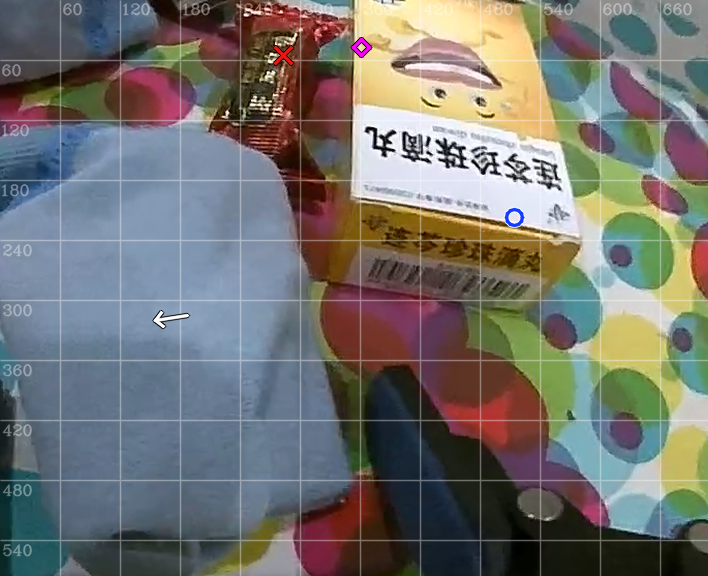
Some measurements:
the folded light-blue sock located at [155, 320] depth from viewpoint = 9.3 centimetres
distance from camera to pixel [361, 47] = 14.3 centimetres
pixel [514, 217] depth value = 12.4 centimetres
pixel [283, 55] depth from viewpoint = 15.0 centimetres
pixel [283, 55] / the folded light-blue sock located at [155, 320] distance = 8.5 centimetres
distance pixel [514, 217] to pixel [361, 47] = 5.5 centimetres
